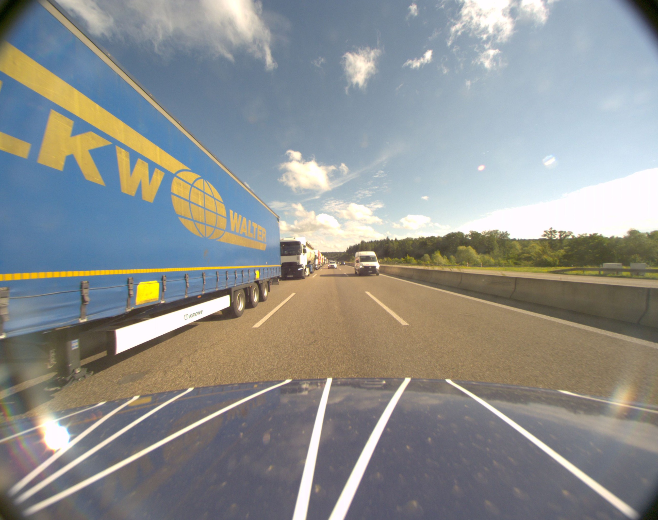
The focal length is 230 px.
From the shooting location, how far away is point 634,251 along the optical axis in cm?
5042

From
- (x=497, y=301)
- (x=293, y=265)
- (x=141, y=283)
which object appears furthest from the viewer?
(x=293, y=265)

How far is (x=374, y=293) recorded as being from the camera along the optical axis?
1119cm

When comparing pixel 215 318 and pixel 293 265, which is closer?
pixel 215 318

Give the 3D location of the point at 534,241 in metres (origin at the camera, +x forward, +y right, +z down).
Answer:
(69.61, 61.61, -6.30)

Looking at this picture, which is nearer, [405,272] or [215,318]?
[215,318]

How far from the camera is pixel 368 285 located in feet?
48.4

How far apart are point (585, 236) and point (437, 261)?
32140 millimetres

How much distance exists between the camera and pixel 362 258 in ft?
83.9

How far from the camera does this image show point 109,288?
2.71 m

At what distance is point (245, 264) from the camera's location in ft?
23.4

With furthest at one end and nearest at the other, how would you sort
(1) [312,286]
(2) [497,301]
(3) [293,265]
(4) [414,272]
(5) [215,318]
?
(3) [293,265]
(4) [414,272]
(1) [312,286]
(2) [497,301]
(5) [215,318]

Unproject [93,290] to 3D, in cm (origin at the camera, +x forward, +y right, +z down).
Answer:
(253, -259, 31)

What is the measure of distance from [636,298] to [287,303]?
9652mm

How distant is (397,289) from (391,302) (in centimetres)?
401

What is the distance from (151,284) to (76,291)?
1.00m

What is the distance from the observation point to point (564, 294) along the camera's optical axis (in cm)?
668

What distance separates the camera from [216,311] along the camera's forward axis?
5.37 metres

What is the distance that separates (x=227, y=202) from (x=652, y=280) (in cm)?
2617

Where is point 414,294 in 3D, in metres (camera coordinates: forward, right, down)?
(10.79, 3.94, 1.47)

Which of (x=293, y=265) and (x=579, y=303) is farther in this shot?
(x=293, y=265)

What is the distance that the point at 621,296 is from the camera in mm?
5352

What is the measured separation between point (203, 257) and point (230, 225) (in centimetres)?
168
